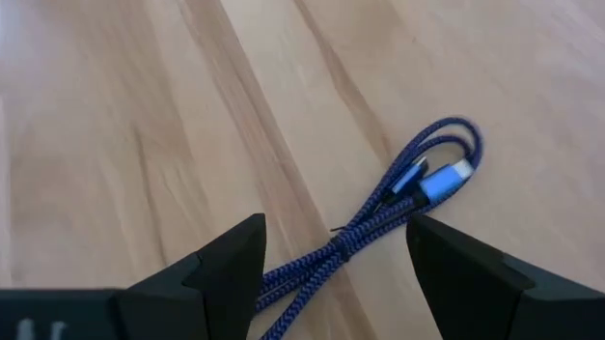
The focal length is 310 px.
How far is the spot at pixel (186, 156) to the spot at pixel (170, 104) (inches)? ~1.5 in
Find the depth of the spot at pixel (257, 242). [inches] Maybe 3.5 in.
which is nearer, the spot at pixel (70, 84) or the spot at pixel (568, 171) That would be the spot at pixel (568, 171).
camera to the spot at pixel (56, 107) distance pls
[inches] 7.4 in, roughly.
Estimate how far the spot at pixel (361, 93) lies from the spot at pixel (257, 242) in the physical scene. [inches] Close to 4.4 in.
